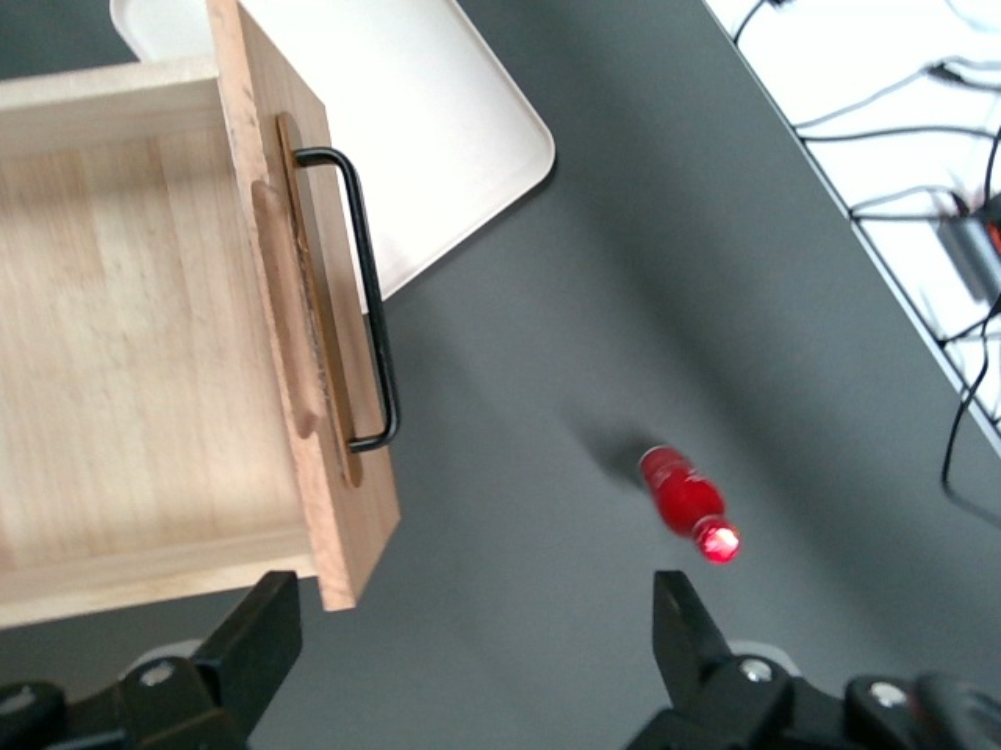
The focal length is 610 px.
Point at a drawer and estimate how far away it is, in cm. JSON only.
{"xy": [199, 391], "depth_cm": 39.5}
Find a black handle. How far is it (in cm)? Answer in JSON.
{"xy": [307, 157], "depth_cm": 32.0}
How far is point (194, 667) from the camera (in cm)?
10.5
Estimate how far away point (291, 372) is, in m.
0.305
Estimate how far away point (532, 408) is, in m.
0.601
